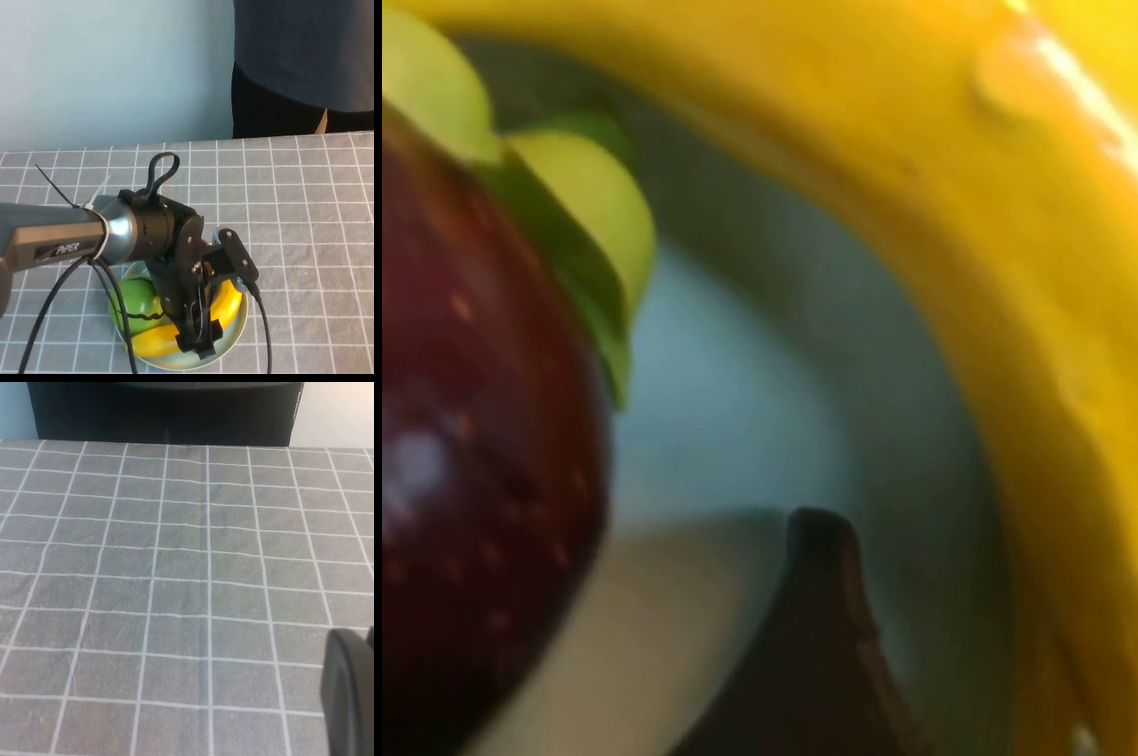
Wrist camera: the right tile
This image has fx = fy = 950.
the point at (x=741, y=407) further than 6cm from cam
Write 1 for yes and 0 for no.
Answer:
1
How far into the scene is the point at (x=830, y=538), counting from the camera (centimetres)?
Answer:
10.8
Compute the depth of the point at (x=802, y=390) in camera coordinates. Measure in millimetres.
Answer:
115
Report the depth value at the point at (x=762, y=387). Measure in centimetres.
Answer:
11.4
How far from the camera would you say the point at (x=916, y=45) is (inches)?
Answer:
3.2
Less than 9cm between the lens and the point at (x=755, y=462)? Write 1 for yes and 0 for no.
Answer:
0
